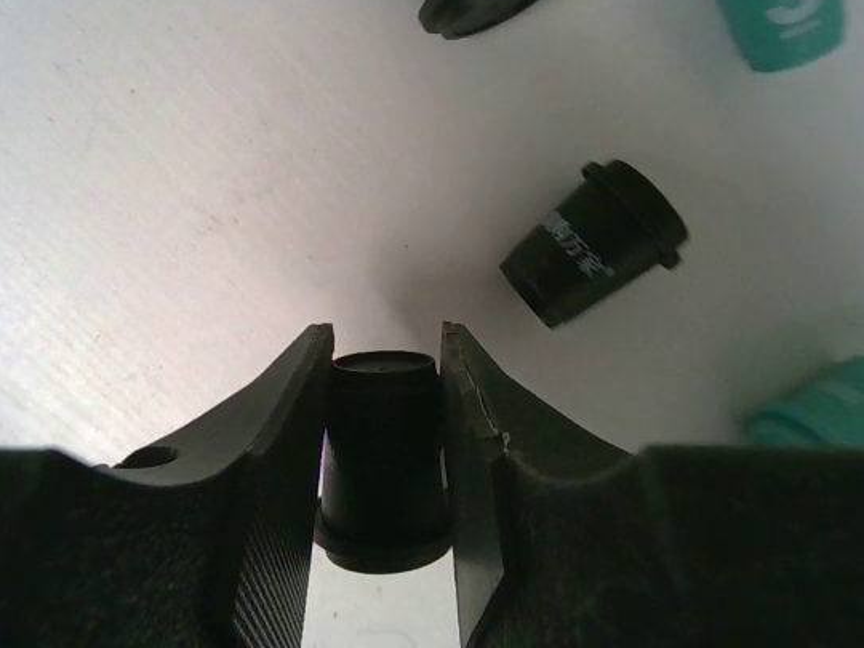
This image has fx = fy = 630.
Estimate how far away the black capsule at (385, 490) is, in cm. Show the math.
Actual size ~ 4.7 cm
Opposite edges: (380, 573), (394, 351)
Size in pixels = sqrt((394 - 380)**2 + (573 - 351)**2) = 222 px
Depth = focal length * actual size / size in pixels = 630 * 4.7 / 222 = 13.3 cm
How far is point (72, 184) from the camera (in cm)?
17.0
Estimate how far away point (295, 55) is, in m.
0.171
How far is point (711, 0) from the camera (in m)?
0.183
